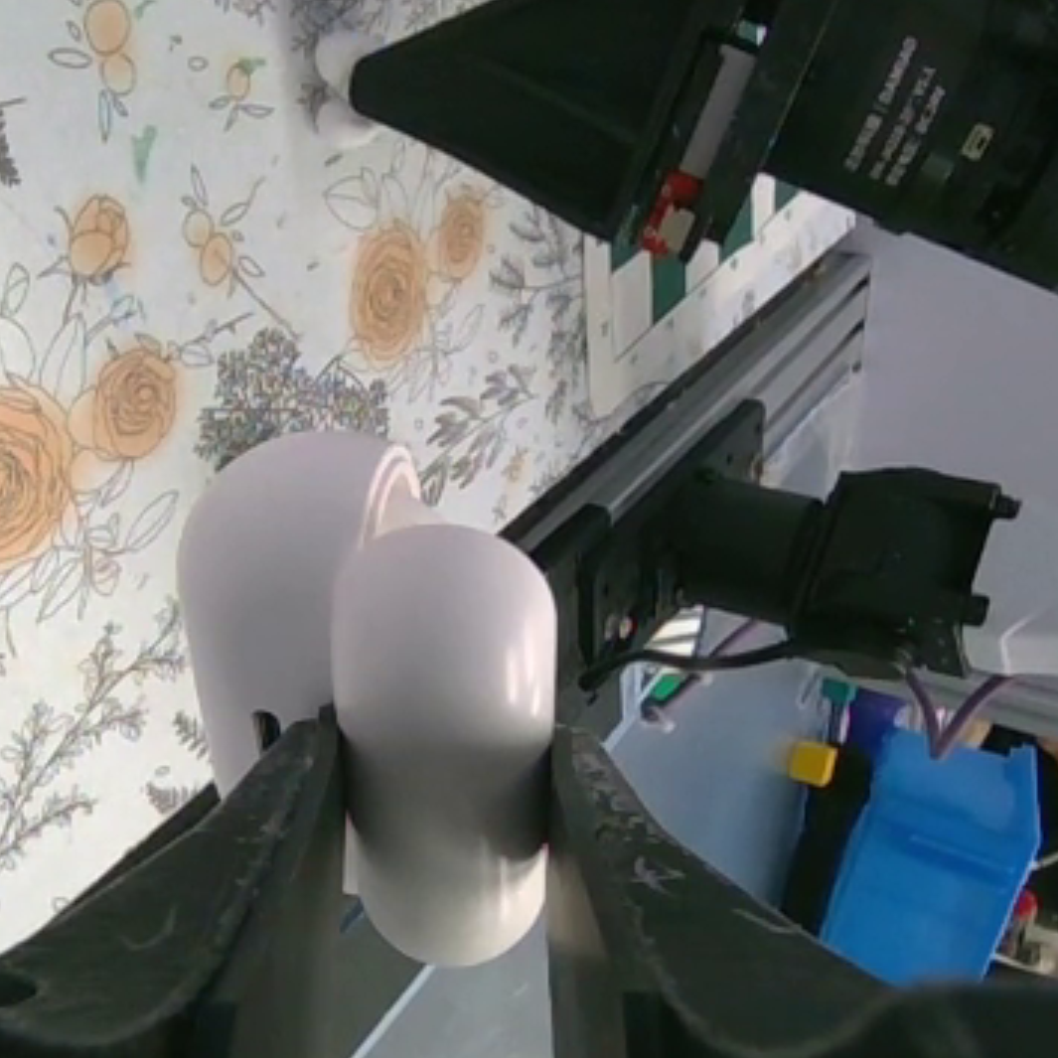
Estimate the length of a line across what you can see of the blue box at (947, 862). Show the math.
True size ~ 11.9 cm
Edges: (855, 831), (1019, 886)
Size in the image = sqrt((1019 - 855)**2 + (886 - 831)**2) = 173 px
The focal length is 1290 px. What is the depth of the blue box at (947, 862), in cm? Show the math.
Distance from the camera = focal length * true size / size in the image = 1290 * 11.9 / 173 = 88.7 cm
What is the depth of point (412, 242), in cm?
38.5
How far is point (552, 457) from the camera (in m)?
0.501
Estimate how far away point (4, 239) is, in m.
0.261
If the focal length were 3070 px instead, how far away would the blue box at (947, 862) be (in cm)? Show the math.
Distance from the camera = focal length * true size / size in the image = 3070 * 11.9 / 173 = 211.2 cm
